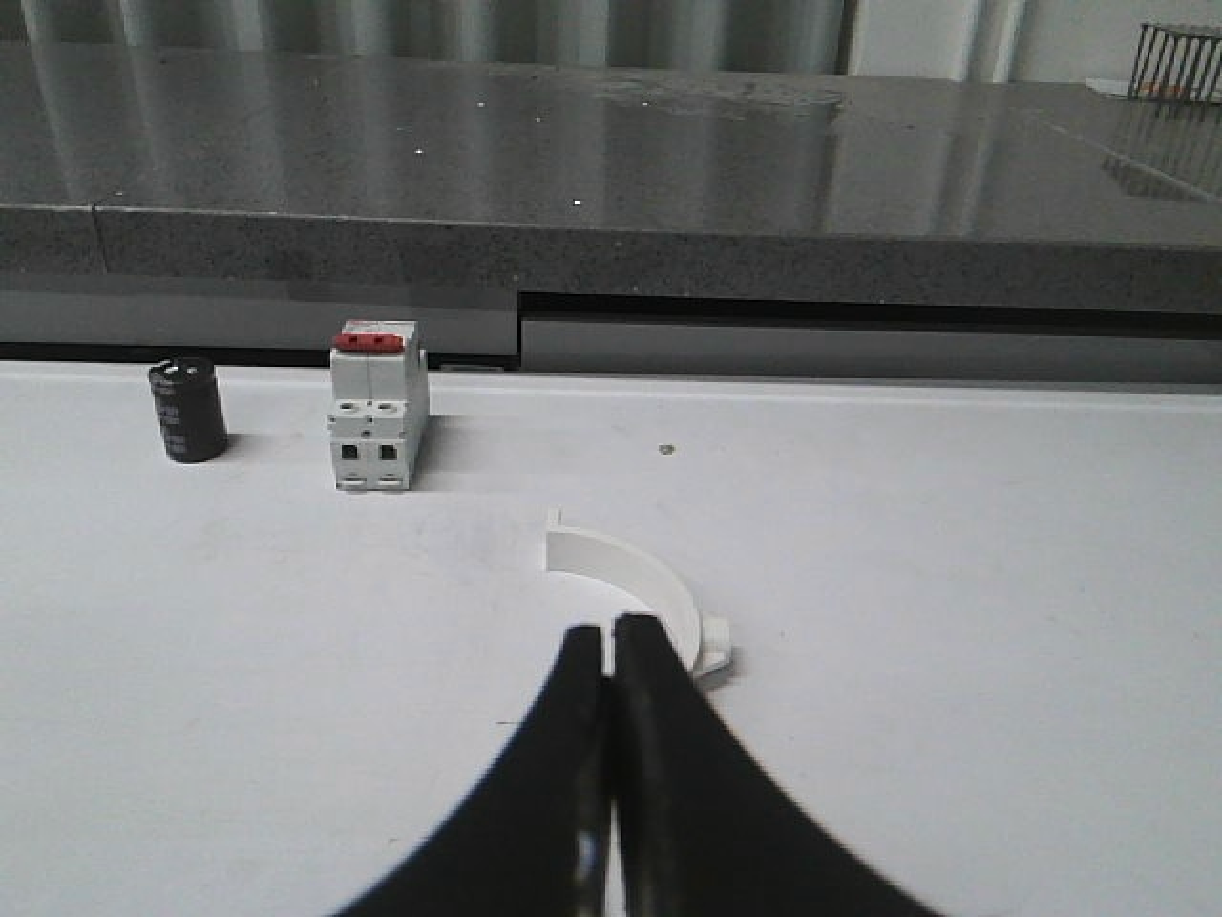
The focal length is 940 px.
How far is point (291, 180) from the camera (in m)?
0.579
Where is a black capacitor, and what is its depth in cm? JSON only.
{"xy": [193, 434], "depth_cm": 46.6}
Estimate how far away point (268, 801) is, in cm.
30.5
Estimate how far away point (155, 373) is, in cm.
45.6
